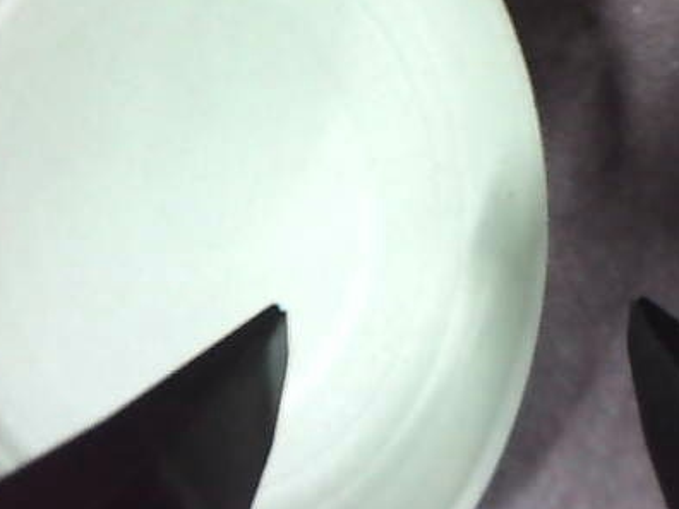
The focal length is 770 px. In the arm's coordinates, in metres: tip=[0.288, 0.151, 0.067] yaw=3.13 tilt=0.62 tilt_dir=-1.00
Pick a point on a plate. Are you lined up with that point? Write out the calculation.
Plate: pixel (220, 127)
Going straight down, the gripper lands at: (504, 315)
Error right in the image ~ -0.073 m
Error up in the image ~ 0.040 m
Image right, in the arm's axes = (cos(yaw), sin(yaw)) = (cos(3.13), sin(3.13)) = (-1.000, 0.012)
Image up, in the arm's axes = (-sin(yaw), cos(yaw)) = (-0.012, -1.000)
Move = error right * image right + error up * image up = -0.073 * (-1.000, 0.012) + 0.040 * (-0.012, -1.000) = (0.073, -0.041) m
Target = tip + move = (0.288, 0.151) + (0.073, -0.041) = (0.361, 0.110) m
Distance to move = sqrt(0.073**2 + (-0.041)**2) = 0.084 m
Lined up (within 0.02 m)? 0.084 >= 0.02, so no
